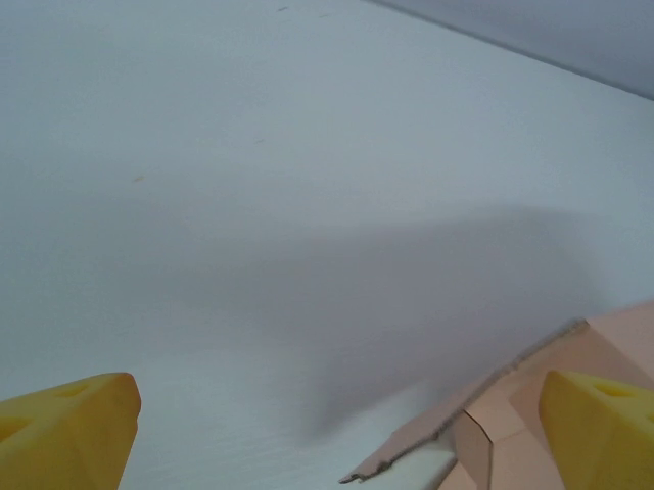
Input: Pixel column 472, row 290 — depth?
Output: 306mm.
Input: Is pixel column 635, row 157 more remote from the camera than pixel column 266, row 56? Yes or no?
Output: Yes.
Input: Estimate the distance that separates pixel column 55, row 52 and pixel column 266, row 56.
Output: 142mm.
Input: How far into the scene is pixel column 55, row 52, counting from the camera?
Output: 240mm.
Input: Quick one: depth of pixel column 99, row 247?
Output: 206mm.
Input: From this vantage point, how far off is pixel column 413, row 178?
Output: 330mm.
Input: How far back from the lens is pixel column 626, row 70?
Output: 589mm.
